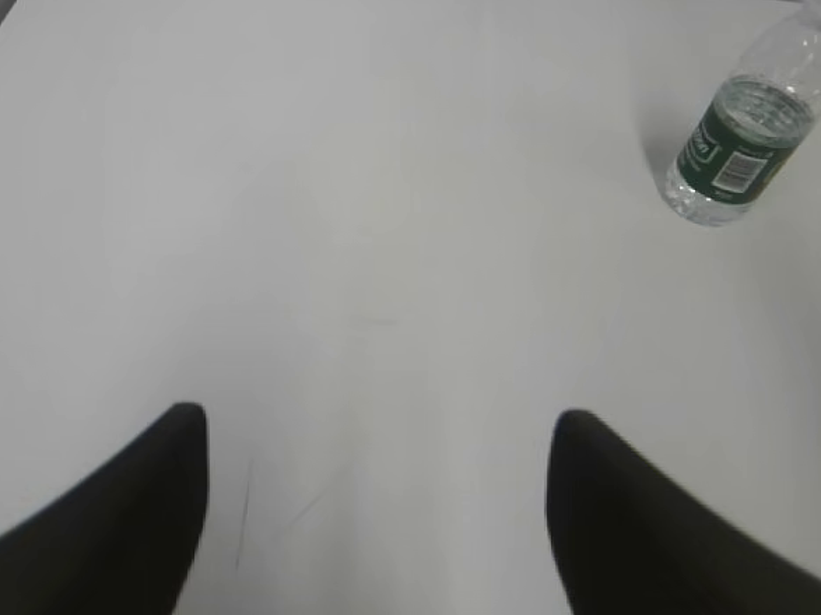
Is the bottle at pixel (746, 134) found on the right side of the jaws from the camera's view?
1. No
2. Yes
2. Yes
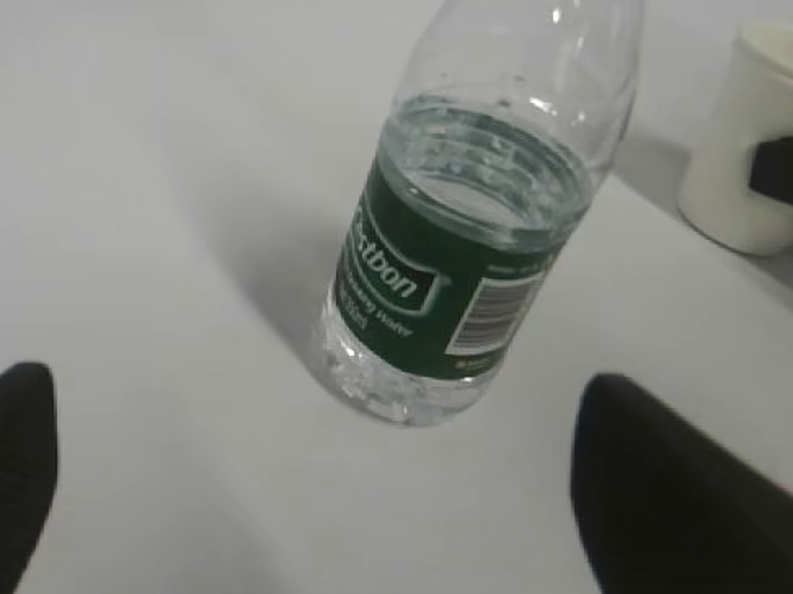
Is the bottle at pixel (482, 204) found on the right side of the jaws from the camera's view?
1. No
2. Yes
2. Yes
